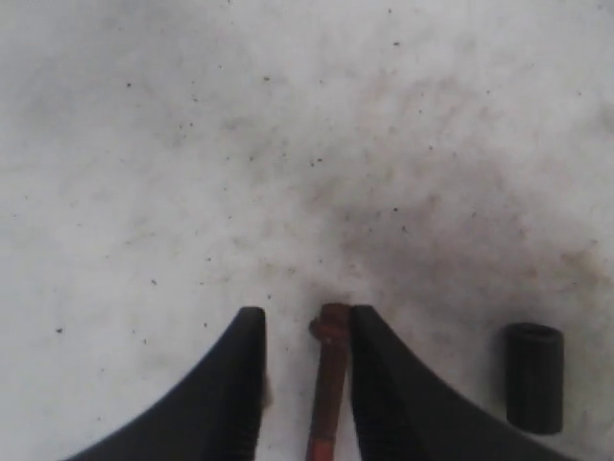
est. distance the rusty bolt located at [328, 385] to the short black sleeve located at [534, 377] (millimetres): 69
